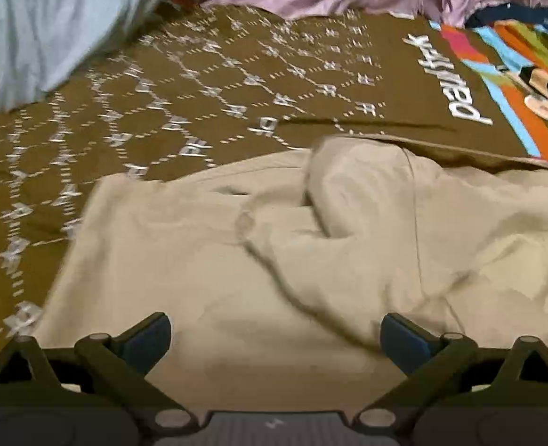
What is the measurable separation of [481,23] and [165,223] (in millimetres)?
1178

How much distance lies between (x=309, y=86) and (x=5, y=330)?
0.468m

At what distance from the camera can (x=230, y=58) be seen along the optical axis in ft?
1.765

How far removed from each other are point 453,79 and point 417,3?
2.254ft

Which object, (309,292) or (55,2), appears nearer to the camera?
(309,292)

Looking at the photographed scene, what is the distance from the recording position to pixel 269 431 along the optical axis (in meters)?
0.054

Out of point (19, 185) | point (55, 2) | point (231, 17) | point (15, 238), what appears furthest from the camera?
point (231, 17)

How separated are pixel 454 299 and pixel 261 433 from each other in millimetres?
159

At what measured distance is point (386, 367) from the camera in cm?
17.1

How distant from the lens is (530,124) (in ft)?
1.442

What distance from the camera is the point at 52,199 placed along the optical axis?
0.965 ft

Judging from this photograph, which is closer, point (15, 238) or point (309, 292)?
point (309, 292)

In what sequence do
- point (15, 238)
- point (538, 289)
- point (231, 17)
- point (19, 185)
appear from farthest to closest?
point (231, 17) → point (19, 185) → point (15, 238) → point (538, 289)

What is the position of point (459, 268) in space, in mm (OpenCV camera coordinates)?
(114, 28, 191)

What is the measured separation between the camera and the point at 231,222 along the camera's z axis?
25.6cm

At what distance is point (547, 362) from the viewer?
0.066 m

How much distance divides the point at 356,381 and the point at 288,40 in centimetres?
63.3

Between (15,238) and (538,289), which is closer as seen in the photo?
(538,289)

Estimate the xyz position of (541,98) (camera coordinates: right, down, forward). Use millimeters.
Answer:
(542, -257, 519)

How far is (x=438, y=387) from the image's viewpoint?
0.067 m

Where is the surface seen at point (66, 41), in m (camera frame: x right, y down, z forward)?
(-0.383, -0.337, 0.492)

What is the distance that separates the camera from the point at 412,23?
0.777 metres

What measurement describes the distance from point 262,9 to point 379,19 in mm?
308
